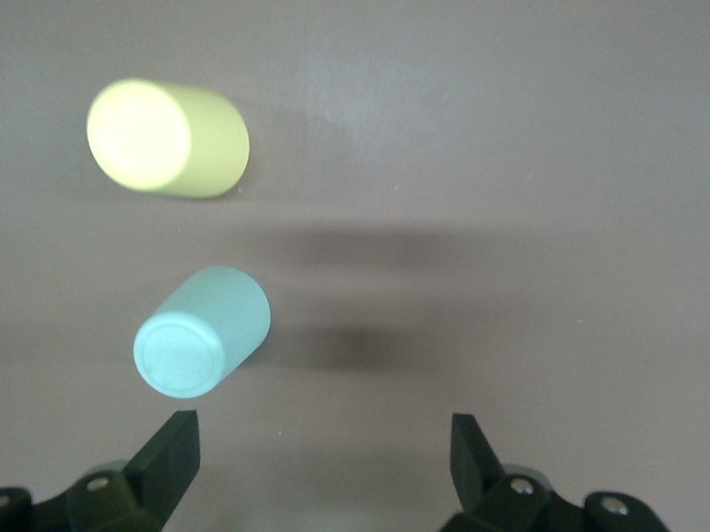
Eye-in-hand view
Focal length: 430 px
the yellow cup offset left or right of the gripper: 0.087 meters to the left
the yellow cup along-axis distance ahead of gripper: 0.077 meters
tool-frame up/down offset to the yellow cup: 0.120 meters up
